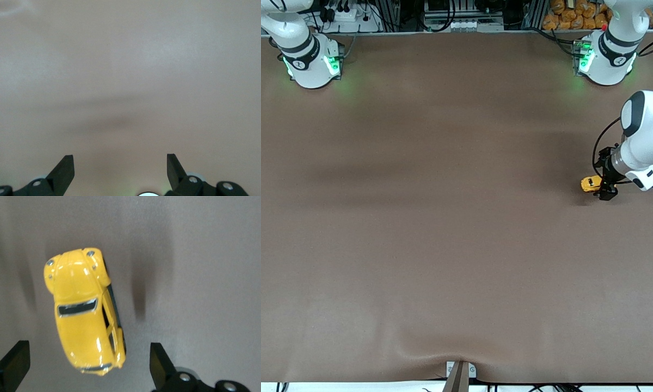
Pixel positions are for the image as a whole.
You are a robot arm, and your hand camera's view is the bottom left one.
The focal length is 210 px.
Operator: Tell me whether the car at (83, 316) is above or below the gripper axis in the wrist view, and how far. I need it in centimetres.
Robot: 3.6 up
Operator: From the camera, how far is the car at (83, 316)? I need it in centimetres.
Robot: 14.5
Operator: How far laterally do the gripper fingers have to travel to be aligned with the car at (83, 316)? I need it in centimetres.
Robot: 0.3 to the left
